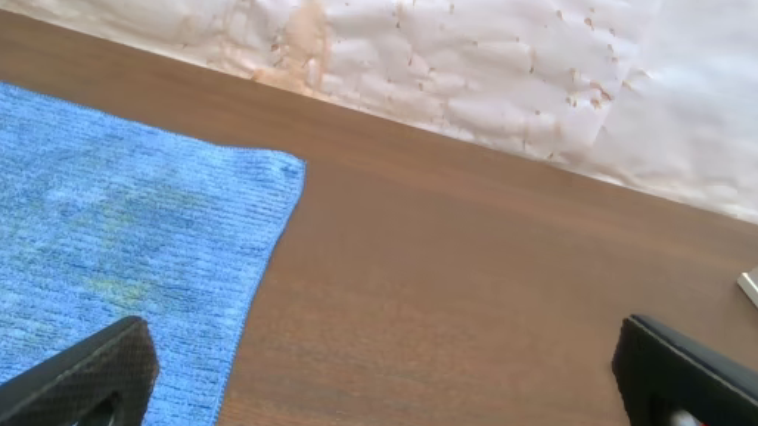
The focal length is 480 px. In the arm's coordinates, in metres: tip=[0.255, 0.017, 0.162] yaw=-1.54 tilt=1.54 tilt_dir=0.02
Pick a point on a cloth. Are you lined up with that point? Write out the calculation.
Cloth: pixel (93, 218)
Spot straight below the gripper: below the picture
Error right in the picture: about -0.169 m
Error up in the picture: about 0.194 m
Picture right, in the arm's axes = (cos(yaw), sin(yaw)) = (cos(-1.54), sin(-1.54)) = (0.031, -1.000)
Picture up, in the arm's axes = (-sin(yaw), cos(yaw)) = (1.000, 0.031)
Move = error right * picture right + error up * picture up = -0.169 * (0.031, -1.000) + 0.194 * (1.000, 0.031) = (0.189, 0.175) m
Goal = tip + move = (0.255, 0.017) + (0.189, 0.175) = (0.444, 0.192) m
Length of the move = sqrt(0.189^2 + 0.175^2) = 0.258 m
Lined up (within 0.02 m)? 0.258 >= 0.02, so no
